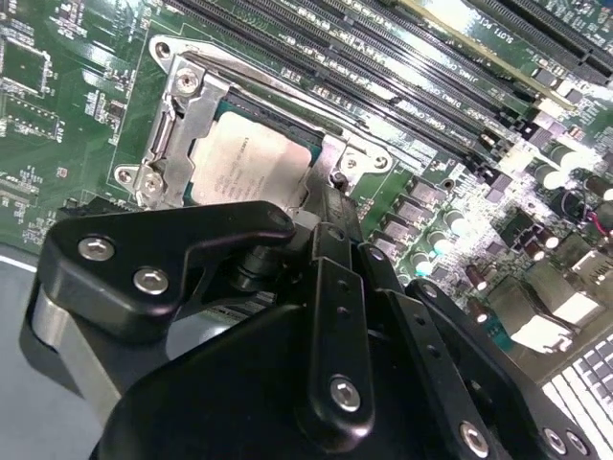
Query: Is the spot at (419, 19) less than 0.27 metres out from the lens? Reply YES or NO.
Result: YES.
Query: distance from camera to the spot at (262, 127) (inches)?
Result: 5.7 inches, roughly.
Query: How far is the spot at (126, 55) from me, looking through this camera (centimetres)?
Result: Approximately 13.9 centimetres.
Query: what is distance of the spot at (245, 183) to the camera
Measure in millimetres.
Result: About 157 millimetres from the camera.
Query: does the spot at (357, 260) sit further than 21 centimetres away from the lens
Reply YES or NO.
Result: NO.
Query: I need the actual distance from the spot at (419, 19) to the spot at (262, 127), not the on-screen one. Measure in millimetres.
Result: Best guess: 67 millimetres.
